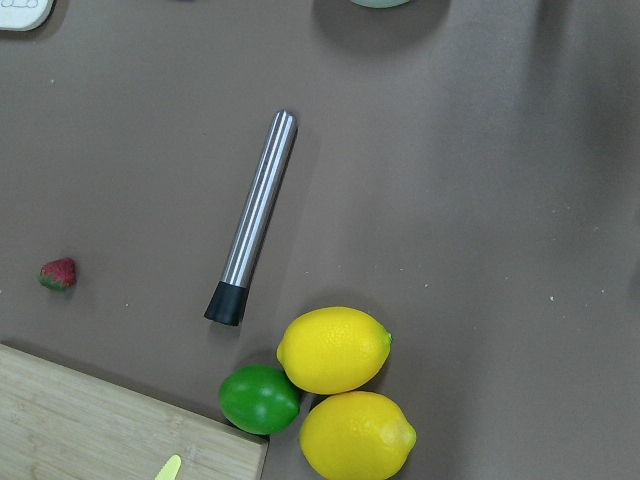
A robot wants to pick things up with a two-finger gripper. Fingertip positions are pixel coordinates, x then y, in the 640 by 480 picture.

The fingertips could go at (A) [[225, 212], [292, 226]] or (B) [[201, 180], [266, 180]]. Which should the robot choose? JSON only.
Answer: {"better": "A", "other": "finger_hits_object"}

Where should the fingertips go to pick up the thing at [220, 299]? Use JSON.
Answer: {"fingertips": [[238, 211], [280, 222]]}

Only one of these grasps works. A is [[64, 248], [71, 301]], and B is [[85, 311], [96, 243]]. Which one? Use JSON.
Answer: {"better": "A", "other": "misses"}

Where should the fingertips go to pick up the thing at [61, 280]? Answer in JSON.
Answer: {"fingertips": [[60, 308], [71, 241]]}

